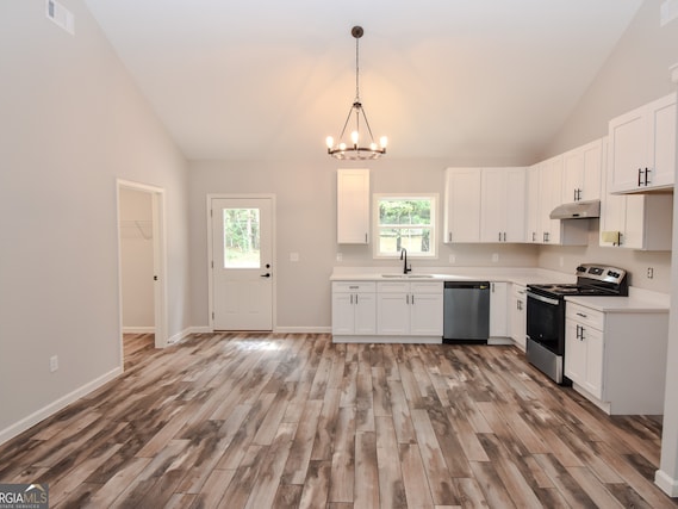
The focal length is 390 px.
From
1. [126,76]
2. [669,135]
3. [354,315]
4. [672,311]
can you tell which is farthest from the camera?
[354,315]

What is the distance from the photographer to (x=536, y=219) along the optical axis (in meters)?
5.07

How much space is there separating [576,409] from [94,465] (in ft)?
12.2

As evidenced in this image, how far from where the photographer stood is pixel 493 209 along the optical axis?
540cm

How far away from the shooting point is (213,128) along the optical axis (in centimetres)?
532

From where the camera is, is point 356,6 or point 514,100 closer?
point 356,6

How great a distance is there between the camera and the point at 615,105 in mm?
3974

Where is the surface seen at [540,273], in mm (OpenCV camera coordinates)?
(2959, 280, 5548)

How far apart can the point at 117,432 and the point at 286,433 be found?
1.29 meters

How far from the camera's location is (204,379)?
409 cm

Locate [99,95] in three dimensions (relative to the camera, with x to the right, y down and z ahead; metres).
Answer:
(-2.38, -1.58, 3.93)

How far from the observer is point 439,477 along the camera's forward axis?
7.75 feet

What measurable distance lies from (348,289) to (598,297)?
293cm

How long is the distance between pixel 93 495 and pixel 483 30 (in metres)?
4.88

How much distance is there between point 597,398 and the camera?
325 centimetres

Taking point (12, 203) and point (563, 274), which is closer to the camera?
point (12, 203)

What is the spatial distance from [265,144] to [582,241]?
4364 mm

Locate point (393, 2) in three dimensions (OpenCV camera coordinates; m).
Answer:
(0.52, -2.37, 3.61)

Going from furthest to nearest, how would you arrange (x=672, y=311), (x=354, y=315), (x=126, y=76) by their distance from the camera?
(x=354, y=315) → (x=126, y=76) → (x=672, y=311)

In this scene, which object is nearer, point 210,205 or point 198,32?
point 198,32

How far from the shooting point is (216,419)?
3198 millimetres

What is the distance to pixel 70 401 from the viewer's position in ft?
11.5

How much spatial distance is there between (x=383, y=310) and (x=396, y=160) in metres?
2.27
